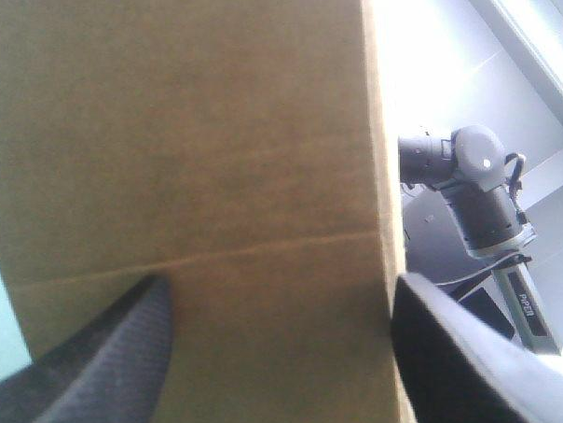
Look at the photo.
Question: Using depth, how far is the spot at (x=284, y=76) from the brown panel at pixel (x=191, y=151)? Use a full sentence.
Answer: The Euclidean distance from the spot at (x=284, y=76) to the brown panel at pixel (x=191, y=151) measures 28 mm.

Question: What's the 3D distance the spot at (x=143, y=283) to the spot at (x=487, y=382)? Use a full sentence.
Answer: The distance of the spot at (x=143, y=283) from the spot at (x=487, y=382) is about 75 mm.

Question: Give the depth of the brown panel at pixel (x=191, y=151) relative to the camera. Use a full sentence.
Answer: The estimated depth of the brown panel at pixel (x=191, y=151) from the camera is 110 mm.

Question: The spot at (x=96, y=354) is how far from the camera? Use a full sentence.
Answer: The estimated depth of the spot at (x=96, y=354) from the camera is 81 mm.

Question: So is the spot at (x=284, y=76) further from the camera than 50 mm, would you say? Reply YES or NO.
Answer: YES.

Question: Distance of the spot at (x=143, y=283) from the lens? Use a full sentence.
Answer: Relative to the camera, the spot at (x=143, y=283) sits at a depth of 110 mm.

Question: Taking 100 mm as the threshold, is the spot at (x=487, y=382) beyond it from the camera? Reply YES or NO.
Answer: NO.

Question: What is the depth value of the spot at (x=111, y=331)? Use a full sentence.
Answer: The estimated depth of the spot at (x=111, y=331) from the camera is 89 mm.

